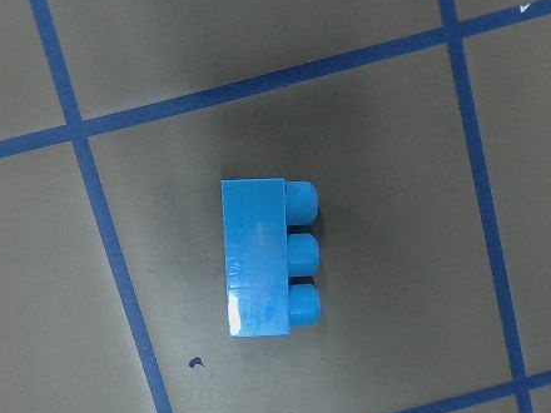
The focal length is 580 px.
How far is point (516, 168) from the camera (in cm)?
37.3
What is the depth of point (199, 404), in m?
0.389
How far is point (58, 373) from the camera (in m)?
0.380
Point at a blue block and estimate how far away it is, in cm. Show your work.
Location: (262, 254)
Edges: (269, 179), (275, 334)
Apparent size = sqrt((275 - 269)**2 + (334 - 179)**2) = 155 px
True size ~ 9.2 cm
Distance = focal length * true size / apparent size = 580 * 9.2 / 155 = 34.4 cm
